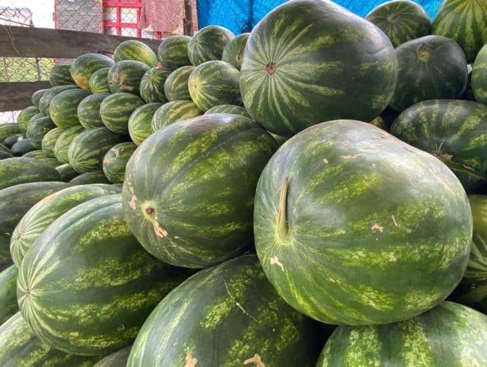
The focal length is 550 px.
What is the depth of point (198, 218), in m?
0.91
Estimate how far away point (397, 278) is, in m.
0.73
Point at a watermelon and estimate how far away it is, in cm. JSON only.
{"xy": [359, 226], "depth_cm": 72.8}
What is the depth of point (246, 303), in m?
0.89
